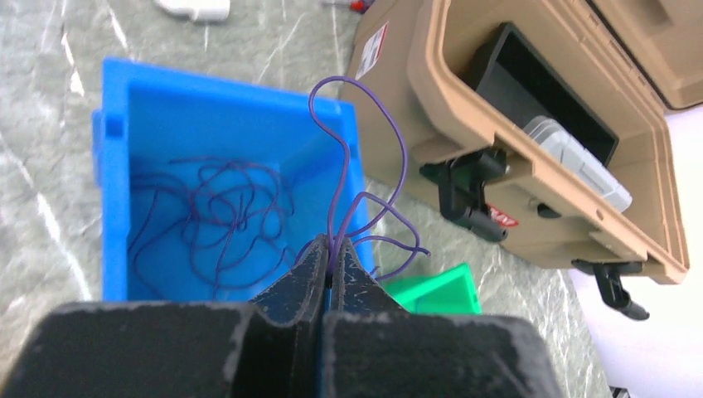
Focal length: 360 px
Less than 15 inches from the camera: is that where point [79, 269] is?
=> yep
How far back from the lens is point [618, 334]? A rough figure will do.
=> Around 24 inches.
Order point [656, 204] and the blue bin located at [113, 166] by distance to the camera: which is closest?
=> Going with the blue bin located at [113, 166].
